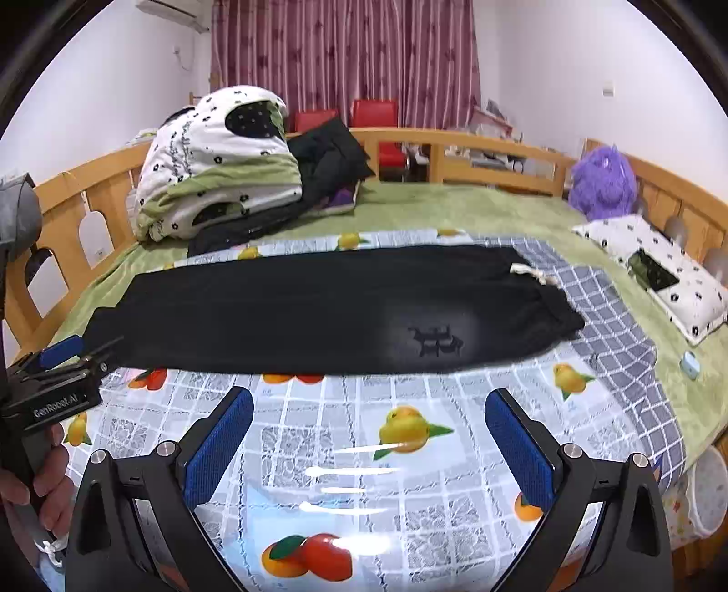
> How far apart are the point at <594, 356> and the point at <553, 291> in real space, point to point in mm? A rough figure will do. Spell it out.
one hundred thirty-nine millimetres
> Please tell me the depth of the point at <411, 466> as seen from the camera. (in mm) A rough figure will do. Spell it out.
two hundred forty-nine millimetres
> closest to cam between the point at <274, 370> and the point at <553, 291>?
the point at <274, 370>
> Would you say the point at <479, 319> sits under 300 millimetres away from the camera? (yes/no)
no
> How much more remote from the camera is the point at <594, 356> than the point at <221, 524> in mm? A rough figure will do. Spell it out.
one hundred fifty-nine millimetres
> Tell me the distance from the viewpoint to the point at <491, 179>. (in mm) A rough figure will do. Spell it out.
one thousand eighty-nine millimetres
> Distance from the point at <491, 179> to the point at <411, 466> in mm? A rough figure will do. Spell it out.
one thousand two hundred thirty-six millimetres
